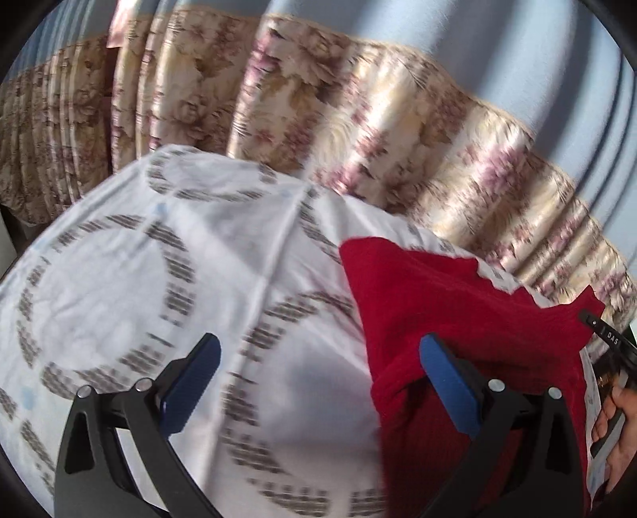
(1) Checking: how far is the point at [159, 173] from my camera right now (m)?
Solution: In this image, the depth of the point at [159, 173] is roughly 0.23 m.
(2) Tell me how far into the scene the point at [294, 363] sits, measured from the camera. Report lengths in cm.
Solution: The distance from the camera to the point at [294, 363] is 14 cm.
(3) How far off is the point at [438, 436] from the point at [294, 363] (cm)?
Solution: The actual distance between the point at [294, 363] and the point at [438, 436] is close to 10 cm.
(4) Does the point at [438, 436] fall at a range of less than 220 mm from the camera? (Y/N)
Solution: Y
